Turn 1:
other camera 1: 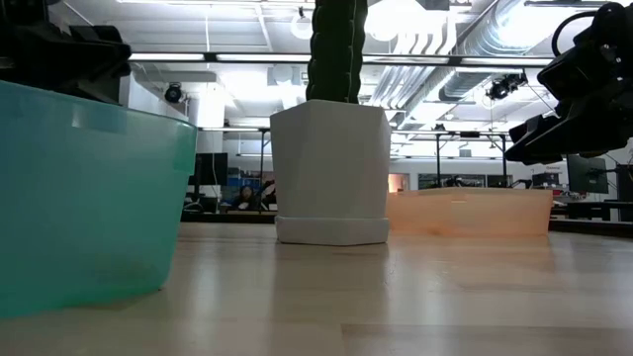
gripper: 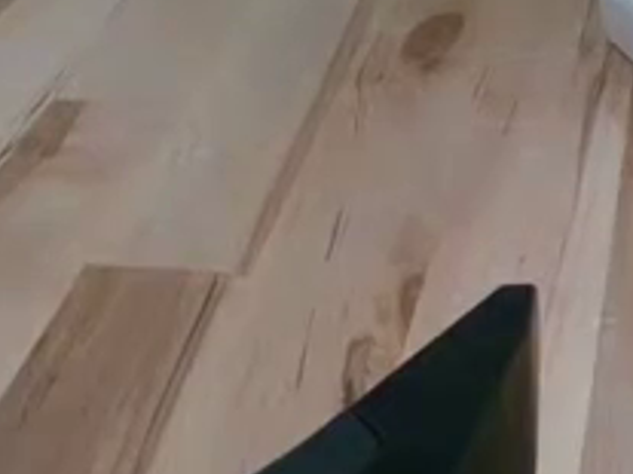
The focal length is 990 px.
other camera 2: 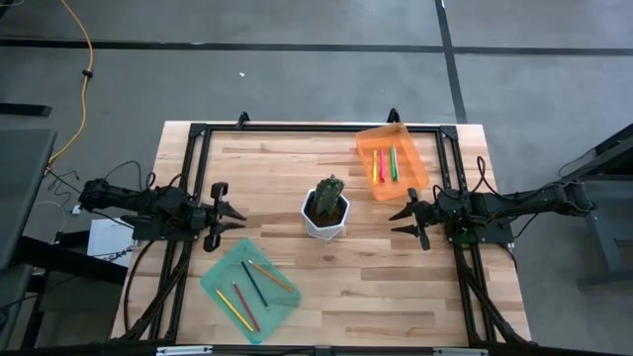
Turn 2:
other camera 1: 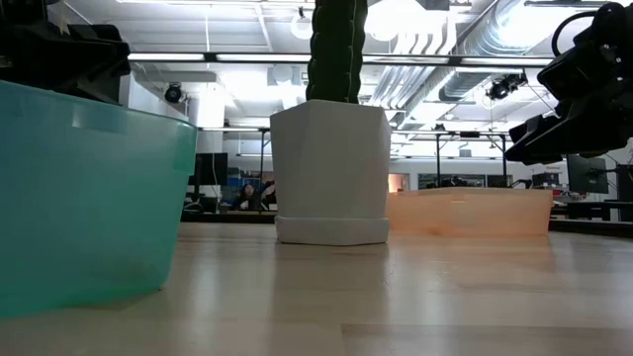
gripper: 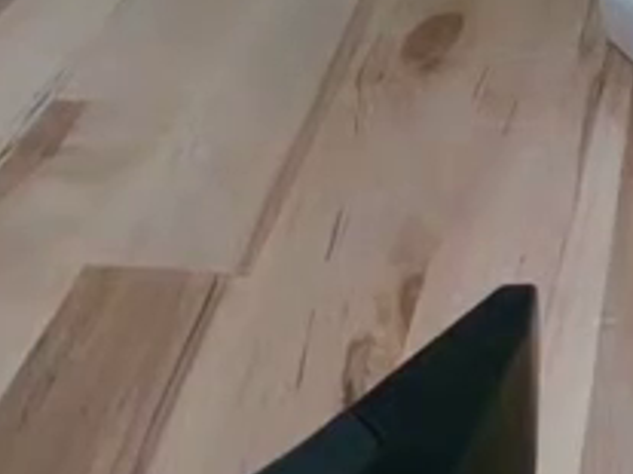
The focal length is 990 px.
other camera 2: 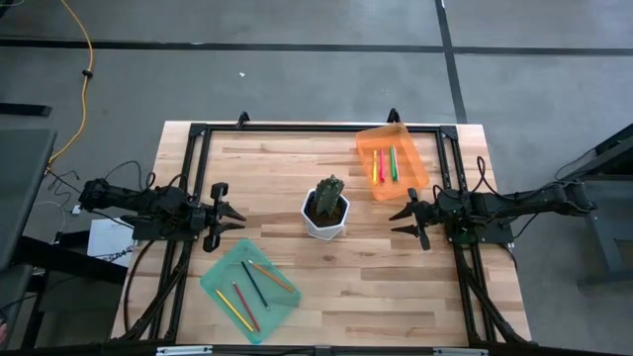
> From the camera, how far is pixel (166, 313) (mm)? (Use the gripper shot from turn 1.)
260 millimetres
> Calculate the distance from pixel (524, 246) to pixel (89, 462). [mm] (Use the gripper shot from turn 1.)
108 millimetres
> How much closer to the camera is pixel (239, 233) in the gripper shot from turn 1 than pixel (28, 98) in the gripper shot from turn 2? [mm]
62 millimetres
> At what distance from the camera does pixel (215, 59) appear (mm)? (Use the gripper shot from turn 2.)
332 millimetres
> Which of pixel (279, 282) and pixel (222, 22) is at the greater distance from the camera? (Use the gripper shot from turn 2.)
pixel (222, 22)
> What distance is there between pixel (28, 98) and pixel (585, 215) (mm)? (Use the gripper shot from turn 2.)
181 millimetres
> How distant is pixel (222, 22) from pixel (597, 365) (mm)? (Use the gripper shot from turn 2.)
188 millimetres
